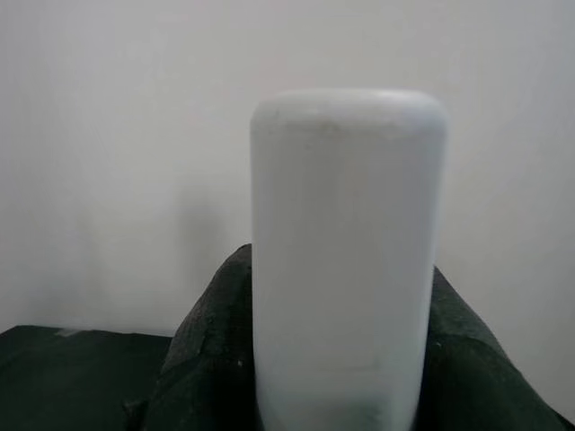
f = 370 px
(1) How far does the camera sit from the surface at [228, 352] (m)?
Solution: ~0.061 m.
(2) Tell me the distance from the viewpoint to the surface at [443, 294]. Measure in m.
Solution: ~0.071 m.
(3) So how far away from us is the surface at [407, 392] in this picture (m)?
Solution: ~0.059 m.
